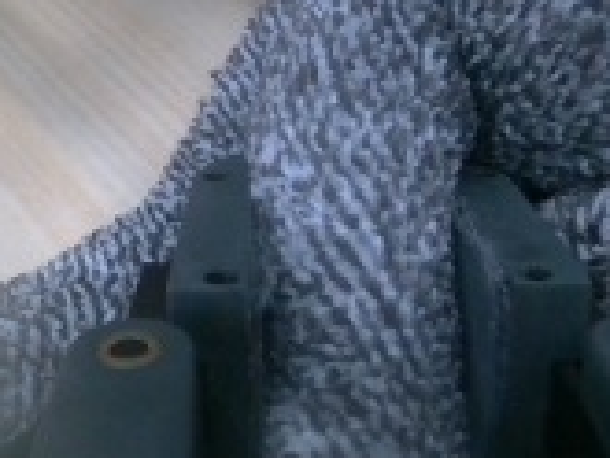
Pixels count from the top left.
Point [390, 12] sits 8.3 cm from the camera.
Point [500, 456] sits 7.4 cm from the camera.
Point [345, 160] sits 8.2 cm from the camera.
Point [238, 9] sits 14.4 cm from the camera.
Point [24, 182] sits 14.1 cm from the camera.
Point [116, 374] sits 6.4 cm from the camera.
